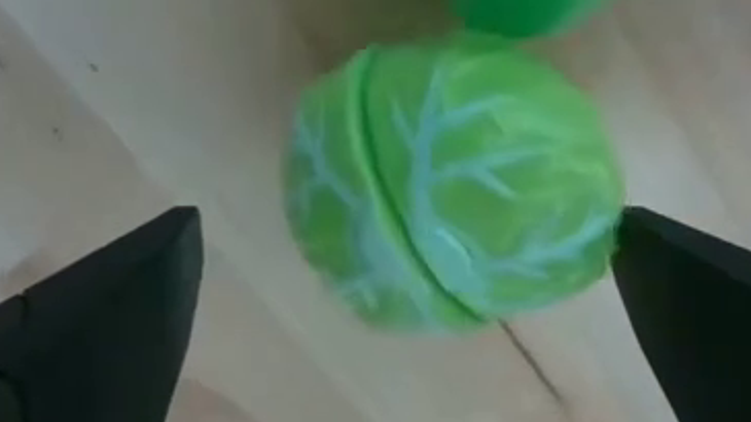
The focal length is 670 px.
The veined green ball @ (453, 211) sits 23 millimetres from the gripper's fingertips.
